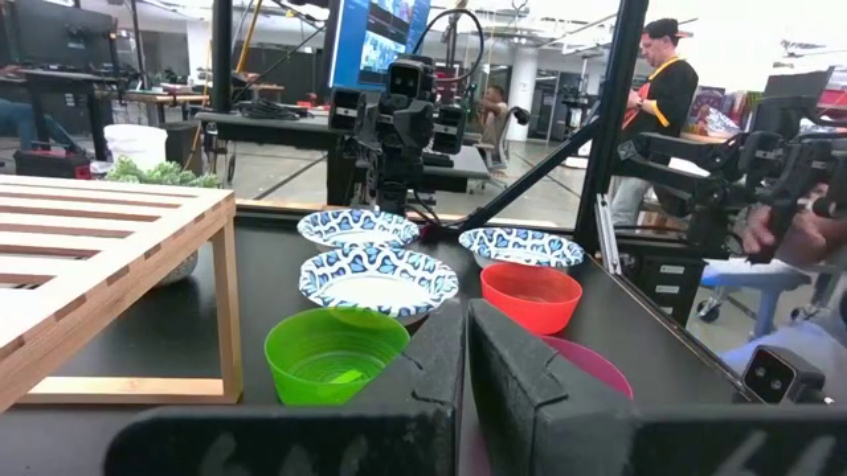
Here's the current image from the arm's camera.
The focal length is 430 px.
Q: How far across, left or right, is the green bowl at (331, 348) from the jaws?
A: left by 10.0 cm
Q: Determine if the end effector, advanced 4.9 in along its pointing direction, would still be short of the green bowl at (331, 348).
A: yep
